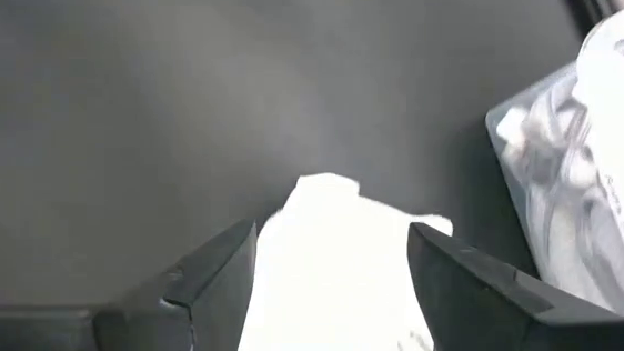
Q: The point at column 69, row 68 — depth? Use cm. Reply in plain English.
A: 32.8 cm from the camera.
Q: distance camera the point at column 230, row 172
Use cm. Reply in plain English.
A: The camera is 33.3 cm from the point at column 230, row 172.
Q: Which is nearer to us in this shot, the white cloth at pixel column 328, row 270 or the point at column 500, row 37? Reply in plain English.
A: That would be the white cloth at pixel column 328, row 270.
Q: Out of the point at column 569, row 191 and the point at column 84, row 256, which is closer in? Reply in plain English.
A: The point at column 569, row 191 is closest.
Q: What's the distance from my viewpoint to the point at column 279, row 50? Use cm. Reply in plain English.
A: Looks like 34.5 cm.
